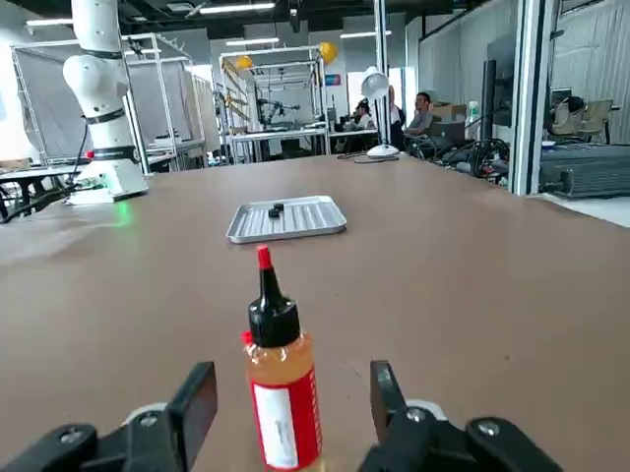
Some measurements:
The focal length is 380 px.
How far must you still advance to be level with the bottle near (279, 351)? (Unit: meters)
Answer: 0.010 m
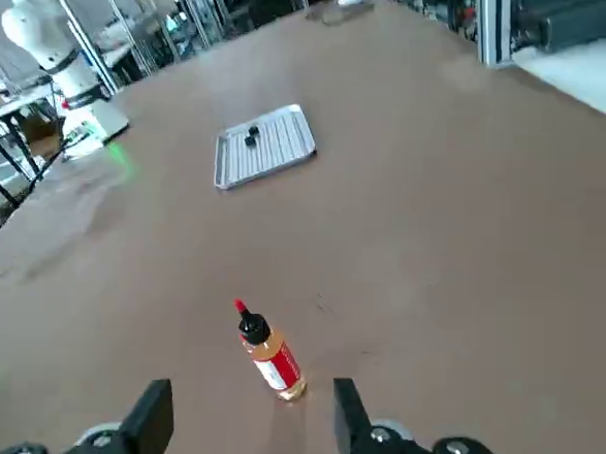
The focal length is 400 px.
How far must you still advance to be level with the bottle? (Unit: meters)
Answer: 0.170 m
